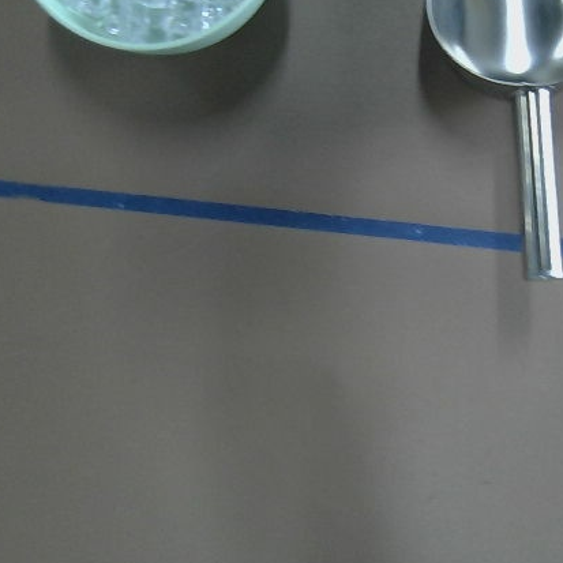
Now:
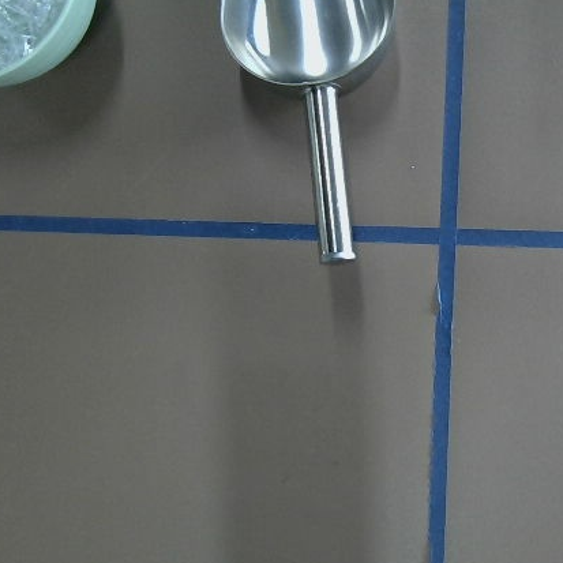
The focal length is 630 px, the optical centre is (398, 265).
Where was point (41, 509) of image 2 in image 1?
[167, 513]
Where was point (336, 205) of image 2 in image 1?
[545, 220]
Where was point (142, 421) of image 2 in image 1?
[284, 427]
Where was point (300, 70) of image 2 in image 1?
[502, 65]
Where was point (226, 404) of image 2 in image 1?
[377, 414]
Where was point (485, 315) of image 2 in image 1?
out of view
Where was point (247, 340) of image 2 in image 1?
[404, 348]
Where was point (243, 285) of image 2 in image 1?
[404, 290]
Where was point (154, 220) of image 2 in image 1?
[311, 212]
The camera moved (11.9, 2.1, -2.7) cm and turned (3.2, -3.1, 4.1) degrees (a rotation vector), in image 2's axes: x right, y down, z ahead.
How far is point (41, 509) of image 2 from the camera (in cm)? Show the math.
Match in image 1: (167, 513)
Lens distortion: small
With the camera's turn undone = (167, 513) rotated by (-3.2, 3.1, -4.1) degrees = (219, 565)
Parallax in x = 219 − 41 = 178 px
Pixels from centre = 219 − 398 = -179 px
Depth = (focal length × move right − pixels from centre × move ahead) ÷ parallax = (630 × 11.9 − (-179) × (-2.7)) ÷ 178 = (7497 − 483.3) ÷ 178 = 7013.7 ÷ 178 = 39.4 cm
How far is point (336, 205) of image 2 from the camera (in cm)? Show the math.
Match in image 1: (545, 220)
Lens distortion: small
With the camera's turn undone = (545, 220) rotated by (-3.2, 3.1, -4.1) degrees = (579, 243)
Parallax in x = 579 − 336 = 243 px
Pixels from centre = 579 − 398 = 181 px
Depth = (focal length × move right − pixels from centre × move ahead) ÷ parallax = (630 × 11.9 − 181 × (-2.7)) ÷ 243 = (7497 − (-488.7)) ÷ 243 = 7985.7 ÷ 243 = 32.9 cm
